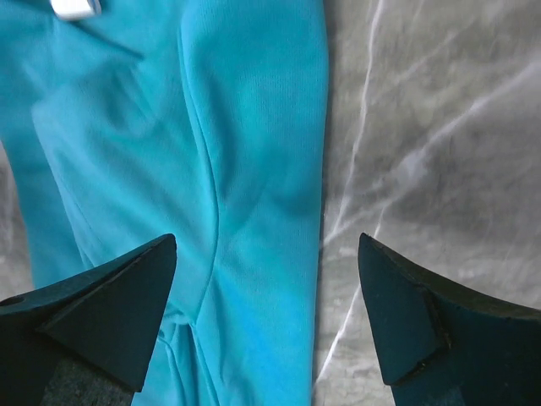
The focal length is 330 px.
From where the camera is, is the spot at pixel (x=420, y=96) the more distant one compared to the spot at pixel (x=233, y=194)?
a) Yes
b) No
b)
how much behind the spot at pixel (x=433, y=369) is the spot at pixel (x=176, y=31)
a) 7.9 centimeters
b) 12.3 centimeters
a)
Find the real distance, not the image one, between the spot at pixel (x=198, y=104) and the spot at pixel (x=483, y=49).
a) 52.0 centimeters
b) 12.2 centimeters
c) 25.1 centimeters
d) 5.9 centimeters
b)
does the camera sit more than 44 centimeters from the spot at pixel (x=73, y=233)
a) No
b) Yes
a)
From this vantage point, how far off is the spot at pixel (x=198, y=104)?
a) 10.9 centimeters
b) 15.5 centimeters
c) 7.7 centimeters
b)
